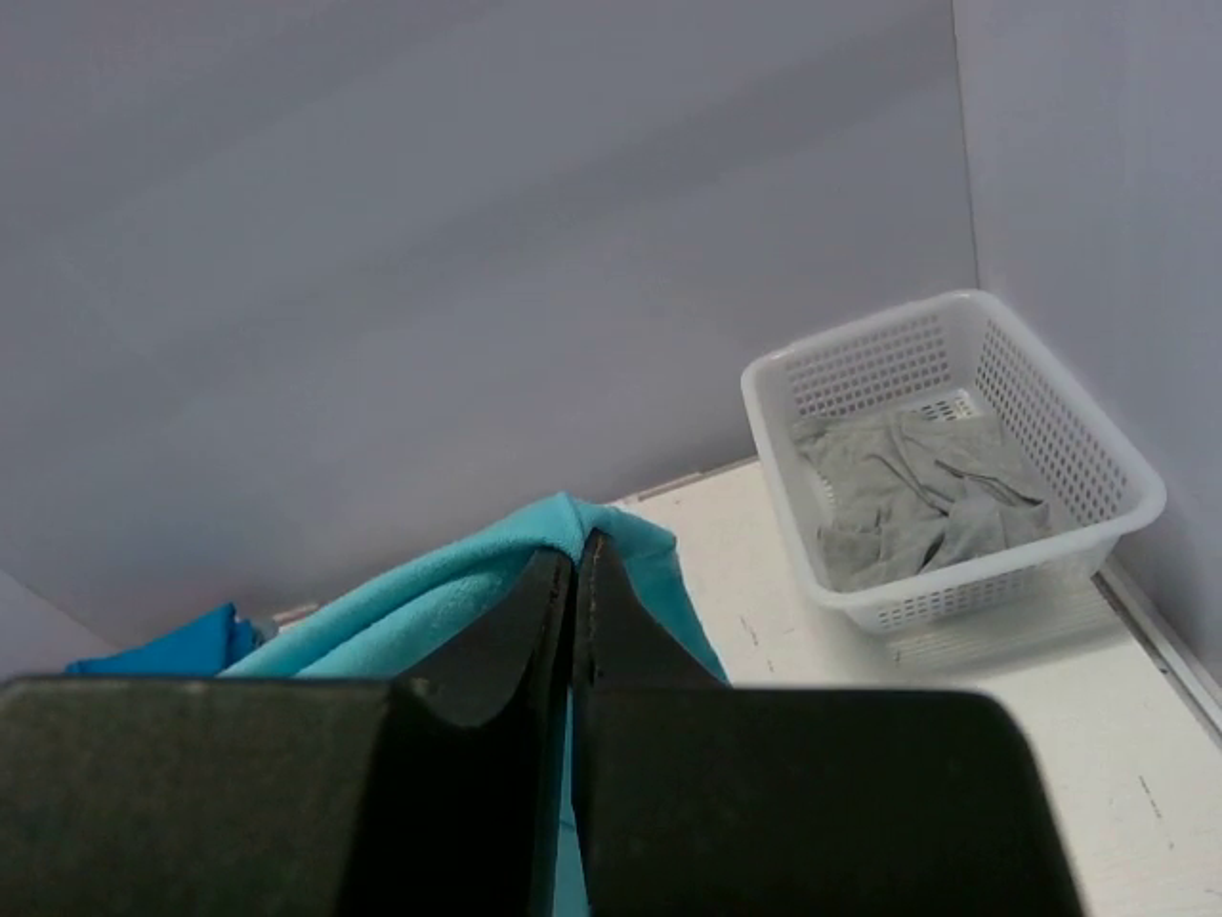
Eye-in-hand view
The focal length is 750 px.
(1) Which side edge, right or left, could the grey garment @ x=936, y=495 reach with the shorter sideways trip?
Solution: right
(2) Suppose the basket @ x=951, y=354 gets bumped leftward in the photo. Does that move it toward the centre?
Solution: yes
